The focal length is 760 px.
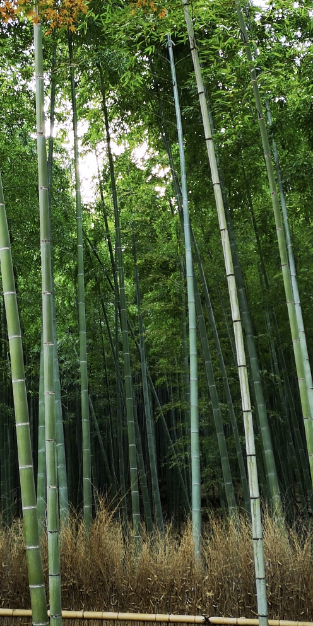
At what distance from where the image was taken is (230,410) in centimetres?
701

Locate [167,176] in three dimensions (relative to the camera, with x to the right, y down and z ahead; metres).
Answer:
(0.11, -1.39, 7.63)

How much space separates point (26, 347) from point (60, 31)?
4.87 meters

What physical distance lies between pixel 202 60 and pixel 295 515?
4.28 meters

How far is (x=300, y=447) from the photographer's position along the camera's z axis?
850cm

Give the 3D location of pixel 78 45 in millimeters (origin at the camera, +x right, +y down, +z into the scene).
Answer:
(-646, -2226, 6102)

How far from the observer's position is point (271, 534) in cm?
391

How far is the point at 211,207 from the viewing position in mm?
7743

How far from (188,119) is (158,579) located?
417 cm

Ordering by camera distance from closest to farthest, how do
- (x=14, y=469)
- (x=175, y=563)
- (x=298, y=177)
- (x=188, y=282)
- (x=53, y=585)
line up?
1. (x=53, y=585)
2. (x=175, y=563)
3. (x=188, y=282)
4. (x=298, y=177)
5. (x=14, y=469)

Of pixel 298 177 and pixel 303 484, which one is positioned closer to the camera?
pixel 298 177

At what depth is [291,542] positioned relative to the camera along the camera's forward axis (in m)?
4.14

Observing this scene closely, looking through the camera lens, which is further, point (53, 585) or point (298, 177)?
point (298, 177)

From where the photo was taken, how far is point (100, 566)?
3.94 m

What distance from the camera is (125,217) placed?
8164 mm

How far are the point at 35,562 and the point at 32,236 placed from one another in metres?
5.29

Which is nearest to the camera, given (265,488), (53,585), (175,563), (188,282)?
(53,585)

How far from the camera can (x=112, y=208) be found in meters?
8.93

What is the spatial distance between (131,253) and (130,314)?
5.02 feet

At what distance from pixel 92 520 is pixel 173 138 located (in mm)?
3464

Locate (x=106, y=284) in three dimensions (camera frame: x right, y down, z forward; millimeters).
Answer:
(-611, -361, 9301)

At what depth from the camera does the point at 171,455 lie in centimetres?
893

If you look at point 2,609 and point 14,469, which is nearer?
point 2,609
